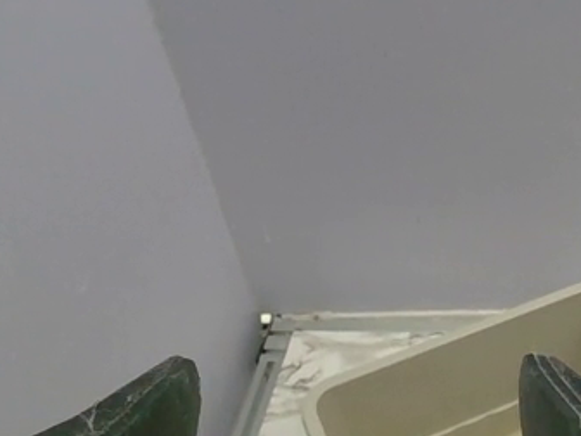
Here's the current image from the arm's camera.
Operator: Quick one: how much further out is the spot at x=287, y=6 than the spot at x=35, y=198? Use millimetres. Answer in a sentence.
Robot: The range offset of the spot at x=287, y=6 beyond the spot at x=35, y=198 is 130 millimeters.
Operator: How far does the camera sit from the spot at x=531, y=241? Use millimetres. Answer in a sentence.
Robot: The camera is separated from the spot at x=531, y=241 by 759 millimeters.
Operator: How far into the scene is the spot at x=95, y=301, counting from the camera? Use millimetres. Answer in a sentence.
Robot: The distance from the camera to the spot at x=95, y=301 is 605 millimeters.
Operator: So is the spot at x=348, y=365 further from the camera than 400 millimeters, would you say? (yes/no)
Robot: Yes
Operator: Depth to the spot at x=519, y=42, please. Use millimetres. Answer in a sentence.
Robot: The camera is separated from the spot at x=519, y=42 by 636 millimeters.
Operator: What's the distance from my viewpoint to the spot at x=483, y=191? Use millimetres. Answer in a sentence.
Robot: Seen from the camera, the spot at x=483, y=191 lies at a depth of 737 millimeters.
